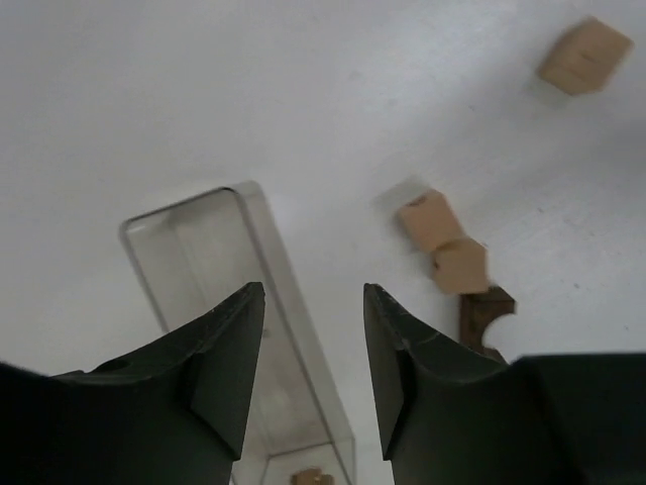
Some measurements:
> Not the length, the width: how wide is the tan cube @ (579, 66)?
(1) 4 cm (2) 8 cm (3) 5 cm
1
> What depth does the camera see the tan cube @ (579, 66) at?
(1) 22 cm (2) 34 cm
1
